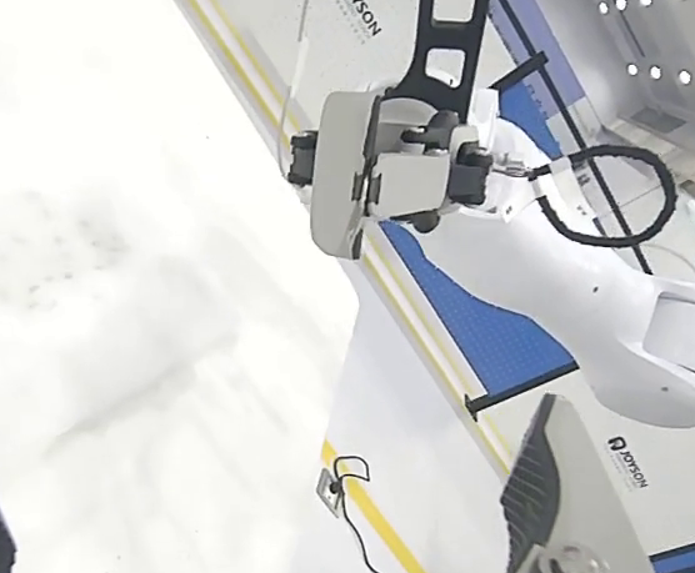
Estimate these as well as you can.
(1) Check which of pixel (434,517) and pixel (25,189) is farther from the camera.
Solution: In terms of distance to the camera, between pixel (434,517) and pixel (25,189) the larger belongs to pixel (434,517).
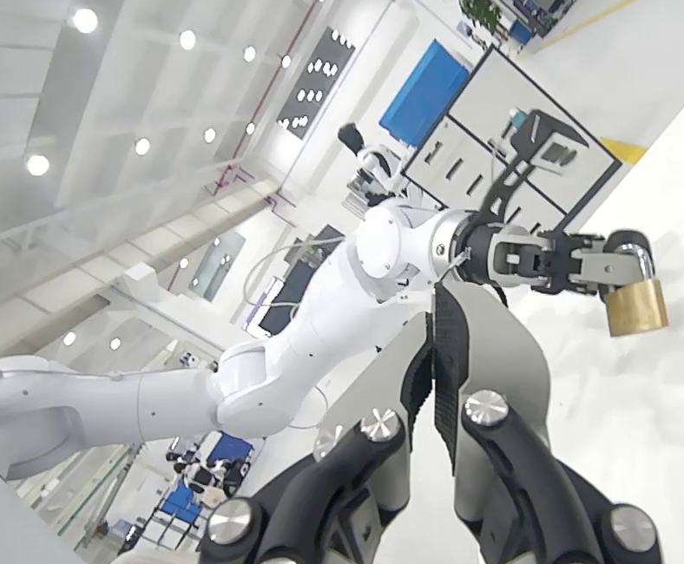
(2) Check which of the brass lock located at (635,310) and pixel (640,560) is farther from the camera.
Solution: In terms of distance to the camera, between the brass lock located at (635,310) and pixel (640,560) the larger belongs to the brass lock located at (635,310).
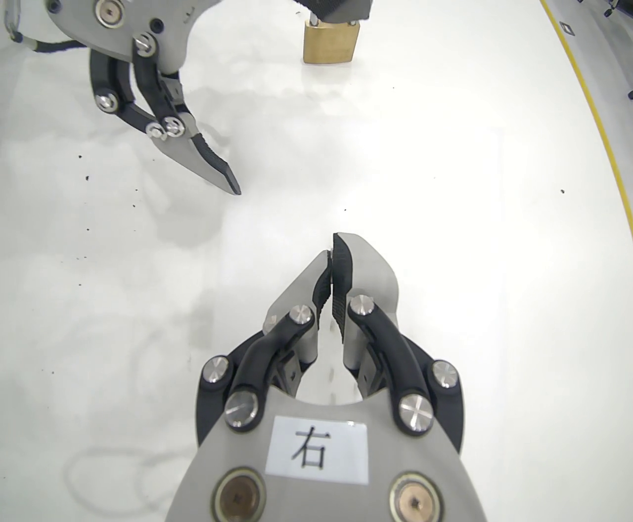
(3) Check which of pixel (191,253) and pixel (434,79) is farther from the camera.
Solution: In terms of distance to the camera, between pixel (191,253) and pixel (434,79) the larger belongs to pixel (434,79).
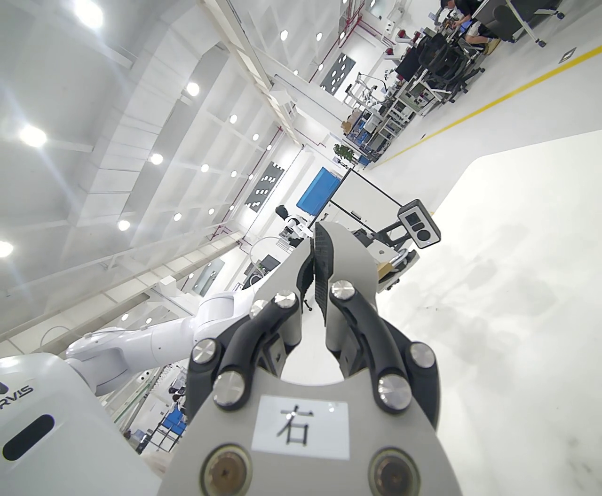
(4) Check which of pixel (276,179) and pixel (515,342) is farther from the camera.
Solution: In terms of distance to the camera, between pixel (276,179) and pixel (515,342) the larger belongs to pixel (276,179).
